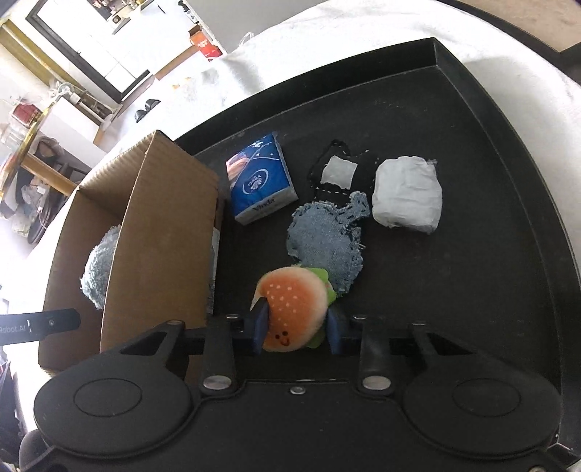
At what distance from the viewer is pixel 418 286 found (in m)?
0.14

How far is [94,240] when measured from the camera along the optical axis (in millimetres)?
224

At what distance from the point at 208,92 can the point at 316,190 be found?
0.31m

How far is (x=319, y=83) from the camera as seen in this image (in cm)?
22.1

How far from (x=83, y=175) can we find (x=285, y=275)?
174.2cm

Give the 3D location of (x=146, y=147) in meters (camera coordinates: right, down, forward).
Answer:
(-0.116, -0.069, 0.175)

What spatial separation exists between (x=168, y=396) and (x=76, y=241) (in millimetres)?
248

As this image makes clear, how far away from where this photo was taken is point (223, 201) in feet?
0.75

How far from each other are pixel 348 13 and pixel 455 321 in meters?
0.42

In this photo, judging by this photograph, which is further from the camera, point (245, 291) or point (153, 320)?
point (245, 291)

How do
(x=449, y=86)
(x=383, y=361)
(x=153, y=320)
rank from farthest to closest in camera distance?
(x=449, y=86) > (x=153, y=320) > (x=383, y=361)

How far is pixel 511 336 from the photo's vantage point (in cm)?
10.6

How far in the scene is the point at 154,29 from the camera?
150.5 centimetres

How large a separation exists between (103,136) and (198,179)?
282.7 centimetres

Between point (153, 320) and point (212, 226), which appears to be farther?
point (212, 226)

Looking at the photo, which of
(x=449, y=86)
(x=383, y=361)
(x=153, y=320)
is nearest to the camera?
(x=383, y=361)

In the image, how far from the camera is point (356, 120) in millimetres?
205

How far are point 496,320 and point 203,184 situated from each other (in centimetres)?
21.4

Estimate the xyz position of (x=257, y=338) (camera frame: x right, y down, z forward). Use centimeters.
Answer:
(-1.4, 3.6, 9.1)

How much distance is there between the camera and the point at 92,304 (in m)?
0.20

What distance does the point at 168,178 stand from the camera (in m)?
0.17

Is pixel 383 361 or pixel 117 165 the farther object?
pixel 117 165

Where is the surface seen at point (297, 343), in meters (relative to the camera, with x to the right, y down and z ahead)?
(0.000, 0.046, 0.113)
